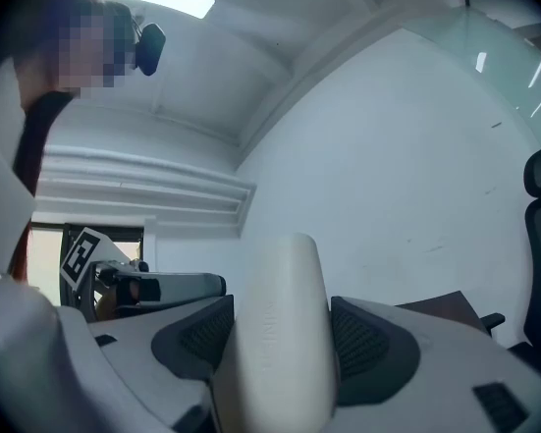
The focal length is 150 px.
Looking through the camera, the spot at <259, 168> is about 1.88 m away.
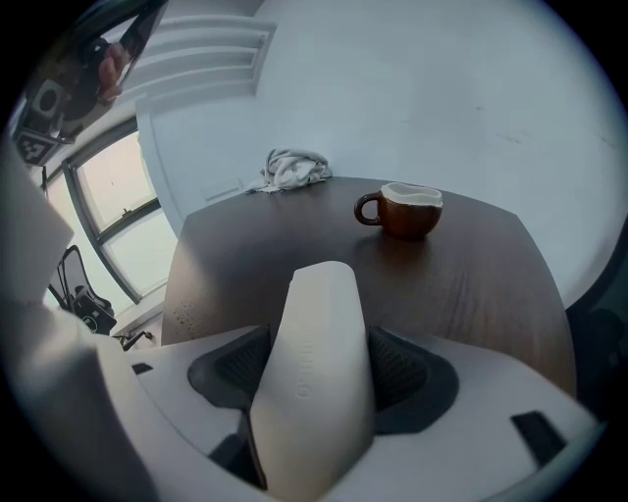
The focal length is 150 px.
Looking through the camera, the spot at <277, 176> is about 0.66 m away.
